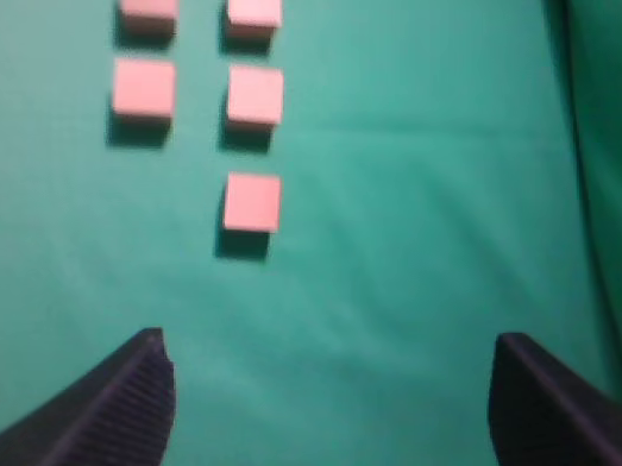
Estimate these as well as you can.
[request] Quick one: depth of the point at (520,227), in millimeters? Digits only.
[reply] 368
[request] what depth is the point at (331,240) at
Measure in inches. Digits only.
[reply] 13.4
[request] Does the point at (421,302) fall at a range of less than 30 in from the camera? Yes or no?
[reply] Yes
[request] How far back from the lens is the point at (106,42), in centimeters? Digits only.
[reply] 32.6
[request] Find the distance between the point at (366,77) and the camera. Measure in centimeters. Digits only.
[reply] 35.3
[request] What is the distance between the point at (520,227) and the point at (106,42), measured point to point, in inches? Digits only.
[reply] 10.7
